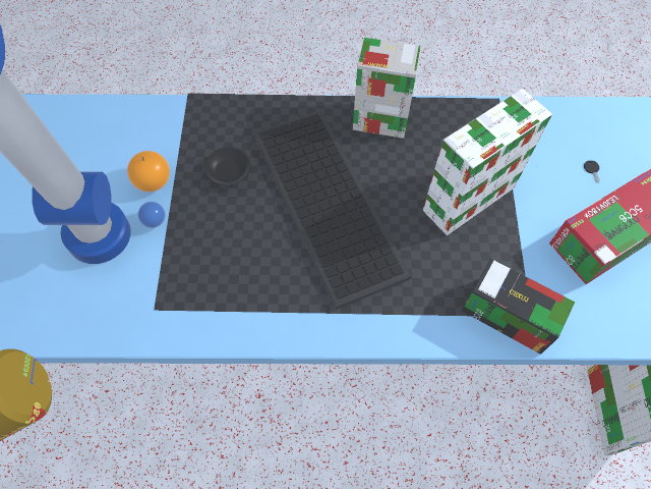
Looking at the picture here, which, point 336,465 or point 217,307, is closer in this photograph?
point 217,307

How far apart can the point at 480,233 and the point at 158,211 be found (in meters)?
0.522

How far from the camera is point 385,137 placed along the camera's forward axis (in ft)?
3.557

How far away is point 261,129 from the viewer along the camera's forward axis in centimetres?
107.5

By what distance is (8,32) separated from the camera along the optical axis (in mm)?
2365

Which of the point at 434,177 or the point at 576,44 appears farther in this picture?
the point at 576,44

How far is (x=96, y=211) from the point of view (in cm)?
86.0

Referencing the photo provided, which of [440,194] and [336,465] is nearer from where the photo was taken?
[440,194]

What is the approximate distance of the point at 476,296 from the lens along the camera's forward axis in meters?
0.870

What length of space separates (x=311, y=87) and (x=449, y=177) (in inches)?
57.50

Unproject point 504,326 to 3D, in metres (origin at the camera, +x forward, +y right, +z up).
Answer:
(0.895, 0.263, -0.121)

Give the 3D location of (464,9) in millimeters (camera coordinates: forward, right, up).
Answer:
(2433, 556, 938)

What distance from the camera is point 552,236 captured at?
993 mm

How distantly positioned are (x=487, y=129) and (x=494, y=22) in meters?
1.763

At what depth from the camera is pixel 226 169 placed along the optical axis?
1046mm

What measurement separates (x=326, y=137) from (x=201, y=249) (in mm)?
291

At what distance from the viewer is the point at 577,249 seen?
929 mm
